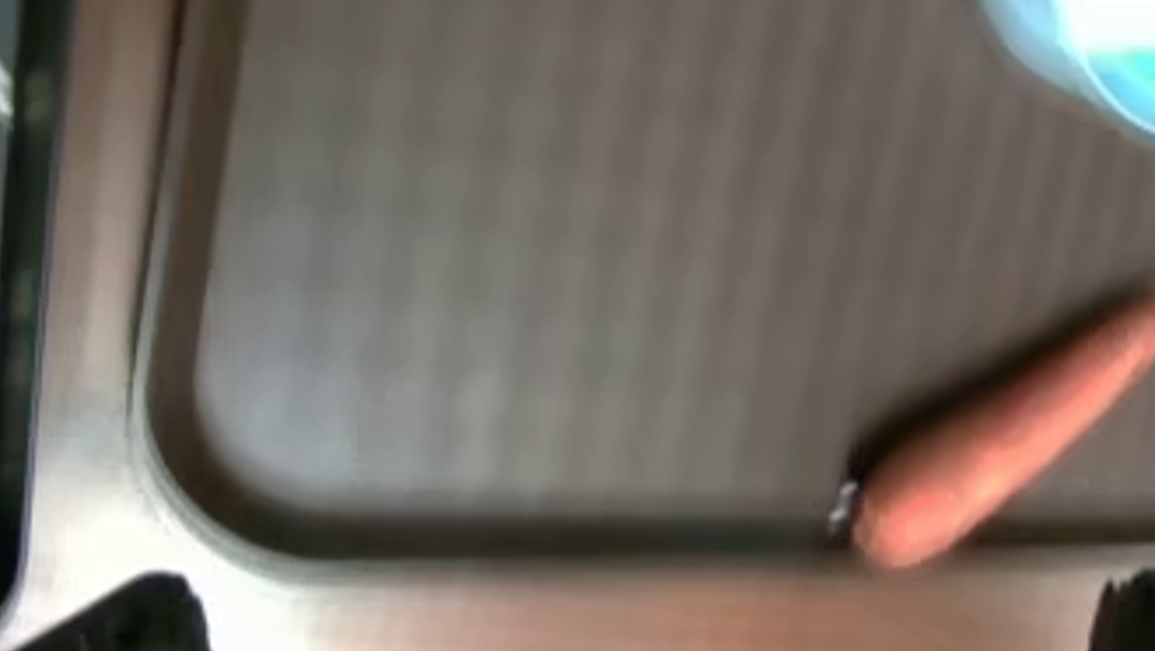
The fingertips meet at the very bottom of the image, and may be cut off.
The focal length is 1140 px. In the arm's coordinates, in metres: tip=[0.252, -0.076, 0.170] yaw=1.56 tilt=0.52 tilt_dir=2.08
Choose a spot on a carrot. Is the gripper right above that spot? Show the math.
Carrot: at (978, 456)
Where the gripper would land: (288, 227)
Error right in the image ~ 0.180 m
Error up in the image ~ -0.076 m
Image right, in the arm's axes = (cos(yaw), sin(yaw)) = (cos(1.56), sin(1.56)) = (0.011, 1.000)
Image up, in the arm's axes = (-sin(yaw), cos(yaw)) = (-1.000, 0.011)
Move = error right * image right + error up * image up = 0.180 * (0.011, 1.000) + (-0.076) * (-1.000, 0.011) = (0.078, 0.179) m
Target = tip + move = (0.252, -0.076) + (0.078, 0.179) = (0.330, 0.103) m
Length of the move = sqrt(0.078**2 + 0.179**2) = 0.195 m
Lined up (within 0.02 m)? 0.195 >= 0.02, so no
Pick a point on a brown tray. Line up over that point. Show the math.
Brown tray: at (628, 194)
Where the gripper would land: (288, 227)
Error right in the image ~ 0.082 m
Error up in the image ~ 0.002 m
Image right, in the arm's axes = (cos(yaw), sin(yaw)) = (cos(1.56), sin(1.56)) = (0.011, 1.000)
Image up, in the arm's axes = (-sin(yaw), cos(yaw)) = (-1.000, 0.011)
Move = error right * image right + error up * image up = 0.082 * (0.011, 1.000) + 0.002 * (-1.000, 0.011) = (-0.001, 0.082) m
Target = tip + move = (0.252, -0.076) + (-0.001, 0.082) = (0.251, 0.006) m
Length of the move = sqrt((-0.001)**2 + 0.082**2) = 0.082 m
Lined up before moving (within 0.02 m)? 0.082 >= 0.02, so no
